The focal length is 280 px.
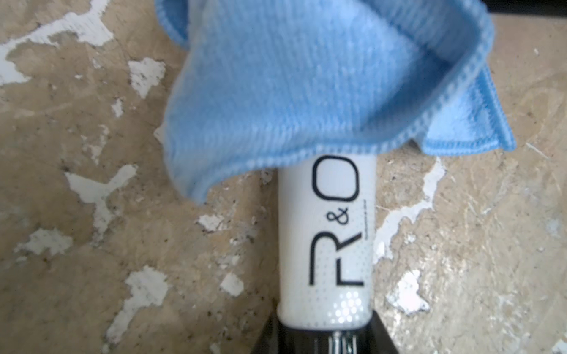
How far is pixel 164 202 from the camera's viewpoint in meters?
0.110

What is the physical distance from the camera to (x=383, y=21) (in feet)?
0.196

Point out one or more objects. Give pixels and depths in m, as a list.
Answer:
- light blue cloth [310,63]: 0.062 m
- toothpaste tube [325,233]: 0.077 m

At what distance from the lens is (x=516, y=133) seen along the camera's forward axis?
117mm

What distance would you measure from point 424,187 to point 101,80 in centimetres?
13.3

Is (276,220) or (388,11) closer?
(388,11)

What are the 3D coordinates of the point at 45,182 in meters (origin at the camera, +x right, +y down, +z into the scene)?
(-0.080, 0.002, 0.111)

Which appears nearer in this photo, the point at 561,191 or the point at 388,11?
the point at 388,11

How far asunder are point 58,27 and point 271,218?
107 millimetres

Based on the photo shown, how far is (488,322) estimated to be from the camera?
0.335 feet

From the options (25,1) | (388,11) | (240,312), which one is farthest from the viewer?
(25,1)

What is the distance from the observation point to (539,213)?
11.0 cm

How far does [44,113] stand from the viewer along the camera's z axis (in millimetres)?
116

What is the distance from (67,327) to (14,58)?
0.092 meters

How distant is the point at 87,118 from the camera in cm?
11.5

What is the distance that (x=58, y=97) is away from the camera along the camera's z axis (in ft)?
0.383

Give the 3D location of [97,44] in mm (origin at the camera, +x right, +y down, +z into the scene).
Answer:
(-71, -48, 121)

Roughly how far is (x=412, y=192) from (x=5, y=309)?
14.2 cm
